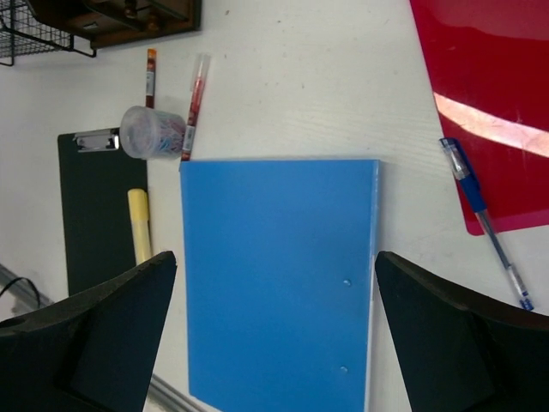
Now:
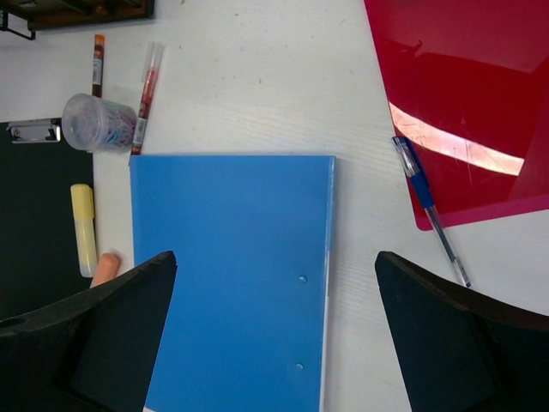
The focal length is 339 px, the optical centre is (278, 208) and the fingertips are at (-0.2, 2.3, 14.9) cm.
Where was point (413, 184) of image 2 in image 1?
[462, 187]
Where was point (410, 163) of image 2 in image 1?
[459, 165]
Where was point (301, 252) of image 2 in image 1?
[345, 256]
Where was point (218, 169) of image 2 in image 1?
[262, 174]
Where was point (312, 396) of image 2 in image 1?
[357, 397]
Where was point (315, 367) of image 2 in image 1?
[359, 370]
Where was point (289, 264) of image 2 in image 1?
[333, 268]
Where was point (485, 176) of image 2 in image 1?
[545, 176]
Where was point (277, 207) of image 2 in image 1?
[320, 211]
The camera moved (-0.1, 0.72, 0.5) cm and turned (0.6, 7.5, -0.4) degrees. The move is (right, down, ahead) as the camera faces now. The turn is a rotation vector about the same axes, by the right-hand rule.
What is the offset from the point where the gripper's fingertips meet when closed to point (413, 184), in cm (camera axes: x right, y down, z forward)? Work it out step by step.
Match in image 1: (462, 187)
Lens distortion: small, but the point shifts too little to triangulate reliably
Depth by eye ≈ 28.1 cm
Right of the camera = (x - centre x) × depth / focal length = (413 - 278) × 28.1 / 339 = 11.2 cm
Down from the camera = (y - centre y) × depth / focal length = (184 - 208) × 28.1 / 339 = -2.0 cm
From the fingertips = (right, down, depth) - fingertips = (11.2, -2.0, 28.1) - (-0.2, 2.3, 14.9) = (11.4, -4.3, 13.2) cm
Between the fingers? no
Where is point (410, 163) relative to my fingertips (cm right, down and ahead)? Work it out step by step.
Match in image 1: (459, 165)
Lens distortion: small
Corrected for the turn = (459, 165) rotated by (-0.6, -7.5, 0.4) degrees = (405, 172)
Shift in y = 172 - 163 = 9 px, too small to triangulate
Depth by eye ≈ 28.1 cm
Right of the camera = (x - centre x) × depth / focal length = (410 - 278) × 28.1 / 339 = 10.9 cm
Down from the camera = (y - centre y) × depth / focal length = (163 - 208) × 28.1 / 339 = -3.7 cm
From the fingertips = (right, down, depth) - fingertips = (10.9, -3.7, 28.1) - (-0.2, 2.3, 14.9) = (11.1, -6.0, 13.2) cm
Between the fingers? no
